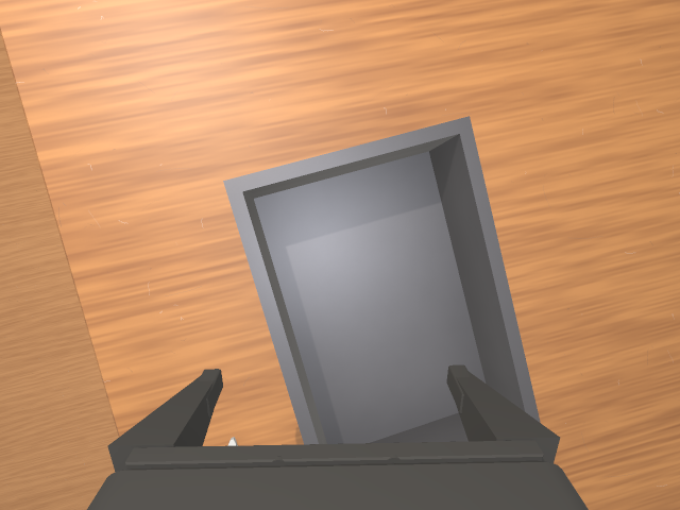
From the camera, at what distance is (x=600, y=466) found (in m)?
0.286

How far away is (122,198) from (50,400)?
122.8cm

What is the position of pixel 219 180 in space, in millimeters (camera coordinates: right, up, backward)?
(-78, 48, -238)

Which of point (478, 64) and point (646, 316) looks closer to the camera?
point (478, 64)

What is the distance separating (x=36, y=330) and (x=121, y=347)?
1.140 meters

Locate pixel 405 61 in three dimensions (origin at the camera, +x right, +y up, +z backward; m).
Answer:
(0.044, 0.129, -0.245)

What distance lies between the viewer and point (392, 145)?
0.198 m

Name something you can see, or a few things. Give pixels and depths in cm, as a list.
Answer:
- bin (383, 285): 25.2 cm

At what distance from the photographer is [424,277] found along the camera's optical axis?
0.255m

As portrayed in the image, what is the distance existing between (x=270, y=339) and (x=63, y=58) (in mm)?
215

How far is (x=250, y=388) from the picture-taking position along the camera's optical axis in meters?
0.251

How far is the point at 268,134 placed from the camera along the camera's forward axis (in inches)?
9.42

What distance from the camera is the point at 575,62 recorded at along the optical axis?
0.259 metres

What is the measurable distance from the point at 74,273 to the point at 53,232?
1068 millimetres

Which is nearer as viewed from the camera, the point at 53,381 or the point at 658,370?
the point at 658,370

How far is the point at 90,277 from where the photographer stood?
0.234 meters

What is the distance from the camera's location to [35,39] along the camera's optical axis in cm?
22.0

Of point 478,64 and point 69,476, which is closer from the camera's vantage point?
point 478,64
